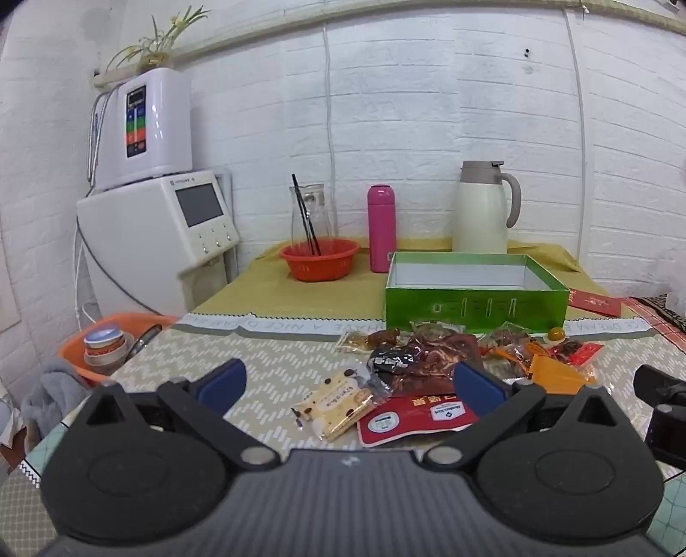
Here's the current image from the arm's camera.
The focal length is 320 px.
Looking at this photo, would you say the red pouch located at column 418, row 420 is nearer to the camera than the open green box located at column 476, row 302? yep
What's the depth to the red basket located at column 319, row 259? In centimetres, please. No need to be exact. The depth is 65 centimetres.
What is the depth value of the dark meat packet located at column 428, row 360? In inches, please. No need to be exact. Somewhere near 13 inches.
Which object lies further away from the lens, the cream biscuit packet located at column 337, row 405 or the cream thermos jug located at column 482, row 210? The cream thermos jug, I'd say.
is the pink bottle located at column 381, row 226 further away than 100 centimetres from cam nope
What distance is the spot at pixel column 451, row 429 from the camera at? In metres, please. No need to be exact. I'd say 0.25 metres.
